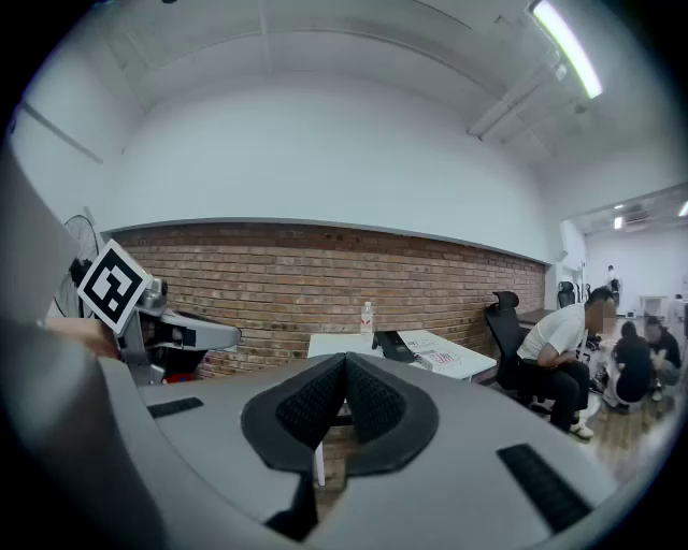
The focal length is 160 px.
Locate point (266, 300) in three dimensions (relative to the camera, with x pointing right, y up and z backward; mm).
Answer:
(-498, -168, -960)

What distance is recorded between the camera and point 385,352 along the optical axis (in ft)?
2.093

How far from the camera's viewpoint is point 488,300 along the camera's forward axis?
4.076 feet

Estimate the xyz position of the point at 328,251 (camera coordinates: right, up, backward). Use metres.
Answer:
(-0.108, 0.140, -1.037)

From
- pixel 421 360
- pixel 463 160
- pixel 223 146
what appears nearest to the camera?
pixel 421 360

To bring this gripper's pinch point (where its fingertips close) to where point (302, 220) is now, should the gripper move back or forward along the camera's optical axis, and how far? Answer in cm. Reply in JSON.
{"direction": "forward", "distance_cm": 79.5}

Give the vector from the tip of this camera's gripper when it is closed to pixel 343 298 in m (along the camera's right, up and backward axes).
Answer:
(-0.004, -0.104, -0.928)

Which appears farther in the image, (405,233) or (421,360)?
(405,233)

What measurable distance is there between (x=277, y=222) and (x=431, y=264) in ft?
3.660

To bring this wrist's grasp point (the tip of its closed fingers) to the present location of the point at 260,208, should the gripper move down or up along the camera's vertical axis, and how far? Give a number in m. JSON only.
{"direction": "up", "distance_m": 0.430}

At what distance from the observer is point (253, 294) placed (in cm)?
95.0

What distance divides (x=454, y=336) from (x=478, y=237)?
0.836 metres

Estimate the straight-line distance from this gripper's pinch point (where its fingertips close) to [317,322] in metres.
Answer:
0.945

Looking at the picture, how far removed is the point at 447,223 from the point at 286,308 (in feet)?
4.109

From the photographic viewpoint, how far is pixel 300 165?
2.915 ft

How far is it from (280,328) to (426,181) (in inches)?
56.82

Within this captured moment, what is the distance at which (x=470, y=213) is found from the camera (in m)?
1.087

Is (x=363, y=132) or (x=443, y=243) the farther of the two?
(x=443, y=243)

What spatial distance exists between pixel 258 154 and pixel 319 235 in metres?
0.692

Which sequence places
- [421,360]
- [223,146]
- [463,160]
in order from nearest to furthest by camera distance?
[421,360] < [223,146] < [463,160]

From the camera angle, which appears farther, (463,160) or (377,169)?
(463,160)

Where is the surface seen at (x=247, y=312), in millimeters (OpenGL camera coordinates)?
(-622, -246, -938)

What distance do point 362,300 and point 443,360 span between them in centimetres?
59.9

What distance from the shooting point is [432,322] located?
1126 mm

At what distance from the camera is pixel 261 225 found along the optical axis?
38.62 inches

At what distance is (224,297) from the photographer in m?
0.919

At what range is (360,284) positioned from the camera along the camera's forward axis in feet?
3.468
